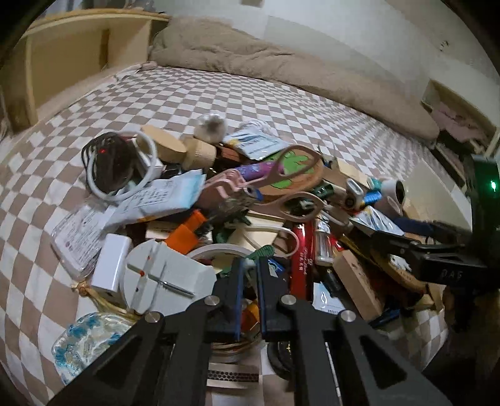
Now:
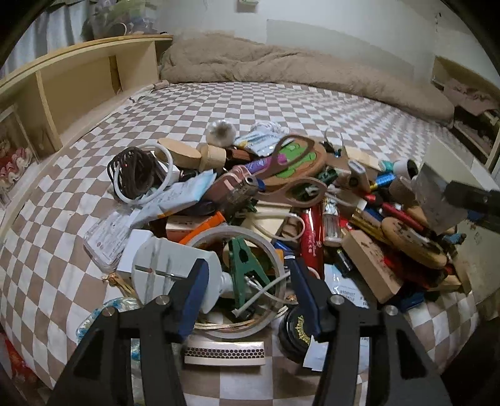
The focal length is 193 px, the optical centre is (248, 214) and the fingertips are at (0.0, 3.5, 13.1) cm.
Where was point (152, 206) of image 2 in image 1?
[130, 207]
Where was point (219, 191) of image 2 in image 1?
[209, 198]
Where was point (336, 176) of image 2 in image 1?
[332, 193]
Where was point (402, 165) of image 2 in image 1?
[391, 185]
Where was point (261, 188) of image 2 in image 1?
[259, 200]
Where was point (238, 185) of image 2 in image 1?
[234, 193]
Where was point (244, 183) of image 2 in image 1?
[242, 193]
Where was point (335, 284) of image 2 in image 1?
[323, 304]
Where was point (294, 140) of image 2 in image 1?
[298, 151]
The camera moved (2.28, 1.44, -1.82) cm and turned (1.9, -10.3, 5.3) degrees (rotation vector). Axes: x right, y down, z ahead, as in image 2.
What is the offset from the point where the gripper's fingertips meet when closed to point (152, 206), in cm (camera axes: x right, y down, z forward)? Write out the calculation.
Match in image 1: (130, 207)
Lens distortion: too large to triangulate
Depth by eye ≈ 17.4 cm
Right of the camera ≈ -9.5 cm
Down from the camera ≈ -0.8 cm
From the fingertips = (right, down, depth) - fingertips = (-9.5, -0.8, 17.4) - (0.0, 3.5, 13.1) = (-9.5, -4.3, 4.3) cm
Is that point where the fingertips would close? no
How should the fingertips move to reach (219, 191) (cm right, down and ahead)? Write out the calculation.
Match in image 1: (209, 198)
Lens distortion: small
With the camera's turn undone = (209, 198) rotated by (-1.9, 10.3, -5.3) degrees = (243, 207)
Disparity in x = 243 - 219 = 24 px
Pixels from centre = 243 - 248 = -5 px
Depth = (focal length × move right - pixels from centre × move ahead) / disparity = (193 × 2.28 - (-5) × (-1.82)) / 24 = (440.04 - 9.1) / 24 = 430.94 / 24 = 18.0 cm
Right of the camera = (x - centre x) × depth / focal length = (219 - 248) × 18.0 / 193 = -2.7 cm
Down from the camera = (y - centre y) × depth / focal length = (191 - 214) × 18.0 / 193 = -2.1 cm
From the fingertips = (right, down, depth) - fingertips = (-2.7, -2.1, 18.0) - (0.0, 3.5, 13.1) = (-2.7, -5.6, 4.9) cm
Is that point where the fingertips would close? no
